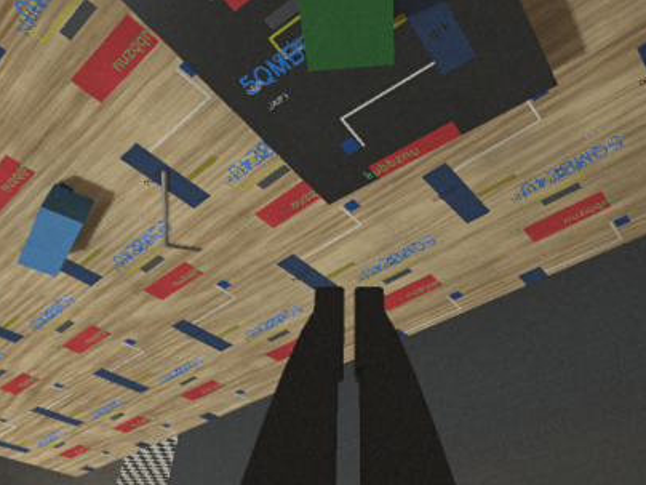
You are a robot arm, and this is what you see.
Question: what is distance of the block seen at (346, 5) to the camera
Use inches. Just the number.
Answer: 8.7

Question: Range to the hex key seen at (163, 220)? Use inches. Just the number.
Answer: 16.3

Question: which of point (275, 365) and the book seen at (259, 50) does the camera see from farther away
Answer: point (275, 365)

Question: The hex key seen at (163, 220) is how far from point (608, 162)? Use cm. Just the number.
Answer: 34.3

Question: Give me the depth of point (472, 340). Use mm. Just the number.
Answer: 695

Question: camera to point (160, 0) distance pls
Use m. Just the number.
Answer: 0.264

